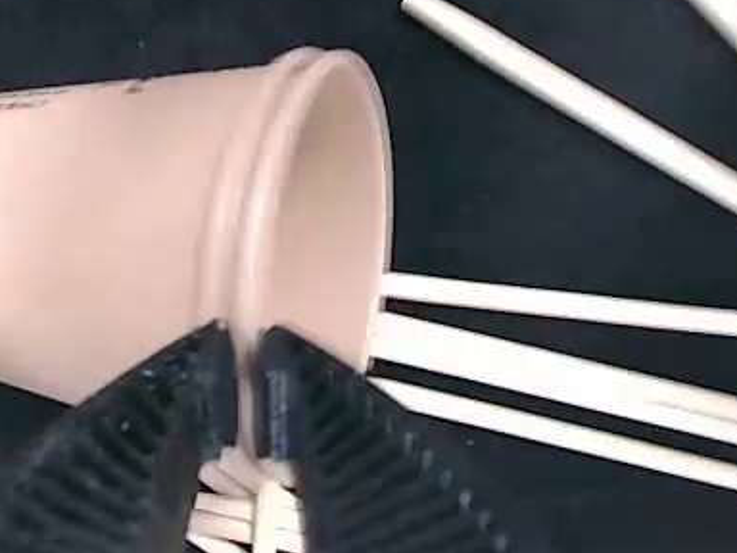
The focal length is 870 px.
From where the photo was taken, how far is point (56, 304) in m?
0.159

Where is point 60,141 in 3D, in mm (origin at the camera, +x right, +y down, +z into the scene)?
(-59, -26, 162)

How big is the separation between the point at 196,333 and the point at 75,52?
0.341 feet

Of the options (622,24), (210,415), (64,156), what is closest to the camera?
(210,415)

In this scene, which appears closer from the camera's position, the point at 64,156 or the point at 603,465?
the point at 64,156

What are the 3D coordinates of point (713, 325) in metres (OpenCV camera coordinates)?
(0.086, 0.012, 0.228)

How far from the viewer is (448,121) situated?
0.213m

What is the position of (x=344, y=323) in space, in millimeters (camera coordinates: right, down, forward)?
(-5, 10, 192)

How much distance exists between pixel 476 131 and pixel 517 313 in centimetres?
4.7

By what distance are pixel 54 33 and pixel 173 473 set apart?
132 millimetres

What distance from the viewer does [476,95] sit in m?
0.212

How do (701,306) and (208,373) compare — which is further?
(701,306)

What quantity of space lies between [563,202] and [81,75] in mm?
121

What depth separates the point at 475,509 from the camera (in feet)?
0.325

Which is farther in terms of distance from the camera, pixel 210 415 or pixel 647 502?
pixel 647 502

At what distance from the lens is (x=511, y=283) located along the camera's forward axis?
0.730 feet

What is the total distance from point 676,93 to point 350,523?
0.520 ft

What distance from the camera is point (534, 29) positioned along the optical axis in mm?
212

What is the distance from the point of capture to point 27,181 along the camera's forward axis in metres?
0.161

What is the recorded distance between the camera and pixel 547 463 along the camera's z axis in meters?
0.234

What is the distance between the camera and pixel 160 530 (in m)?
0.102

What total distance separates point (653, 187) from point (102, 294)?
0.454 feet

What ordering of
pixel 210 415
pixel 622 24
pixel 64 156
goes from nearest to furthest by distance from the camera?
pixel 210 415 → pixel 64 156 → pixel 622 24
